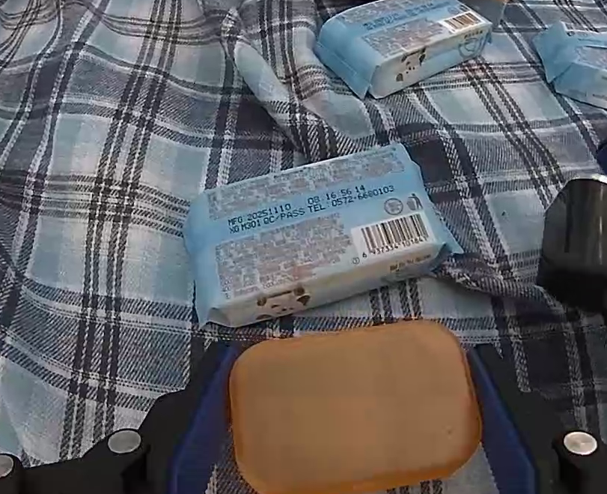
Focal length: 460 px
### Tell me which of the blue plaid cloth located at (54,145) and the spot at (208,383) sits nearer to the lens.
It looks like the spot at (208,383) is nearer.

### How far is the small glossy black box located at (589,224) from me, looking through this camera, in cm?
13.0 centimetres, roughly.

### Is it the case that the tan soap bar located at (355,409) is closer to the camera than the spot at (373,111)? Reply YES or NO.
YES

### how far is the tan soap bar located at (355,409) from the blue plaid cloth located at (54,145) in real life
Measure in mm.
approx 149 millimetres

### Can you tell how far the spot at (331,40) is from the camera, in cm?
19.0 centimetres or so.

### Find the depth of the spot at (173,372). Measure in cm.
I'd estimate 13.9 centimetres.

